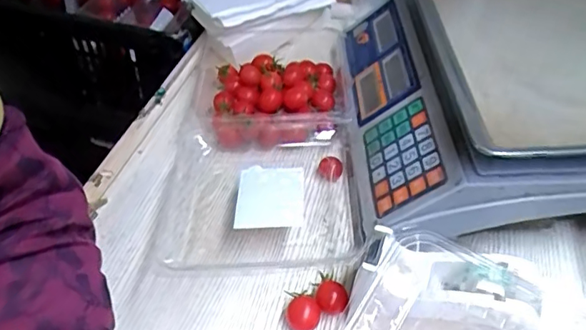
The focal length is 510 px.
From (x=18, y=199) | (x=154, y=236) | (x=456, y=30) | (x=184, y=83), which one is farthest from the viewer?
(x=184, y=83)

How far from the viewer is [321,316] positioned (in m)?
0.427

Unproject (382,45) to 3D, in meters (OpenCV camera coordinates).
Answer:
(0.113, -0.150, 0.644)

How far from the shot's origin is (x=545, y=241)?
1.530 ft

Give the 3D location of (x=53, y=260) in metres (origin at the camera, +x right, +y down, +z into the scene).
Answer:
(-0.136, 0.054, 0.291)

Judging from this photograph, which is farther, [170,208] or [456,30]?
[456,30]

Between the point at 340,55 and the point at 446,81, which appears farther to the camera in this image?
the point at 340,55

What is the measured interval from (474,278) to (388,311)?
2.63 inches

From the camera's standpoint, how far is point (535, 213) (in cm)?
42.1

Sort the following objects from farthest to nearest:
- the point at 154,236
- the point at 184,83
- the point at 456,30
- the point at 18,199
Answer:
the point at 184,83
the point at 456,30
the point at 154,236
the point at 18,199

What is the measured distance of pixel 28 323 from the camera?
26.1 centimetres

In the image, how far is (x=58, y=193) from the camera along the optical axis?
12.61 inches

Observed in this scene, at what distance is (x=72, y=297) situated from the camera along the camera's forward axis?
11.36 inches

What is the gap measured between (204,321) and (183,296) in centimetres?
3.4

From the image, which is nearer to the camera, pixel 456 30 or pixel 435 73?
pixel 435 73

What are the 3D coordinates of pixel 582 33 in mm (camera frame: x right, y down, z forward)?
(292, -132, 518)

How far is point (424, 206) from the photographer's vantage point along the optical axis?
1.400 ft

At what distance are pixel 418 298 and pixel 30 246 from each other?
25.9 centimetres

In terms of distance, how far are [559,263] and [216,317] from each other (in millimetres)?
306

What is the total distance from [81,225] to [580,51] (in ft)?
1.811

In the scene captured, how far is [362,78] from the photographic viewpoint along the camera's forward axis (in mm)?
606

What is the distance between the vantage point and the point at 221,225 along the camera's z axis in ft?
1.655

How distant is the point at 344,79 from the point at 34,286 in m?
0.451
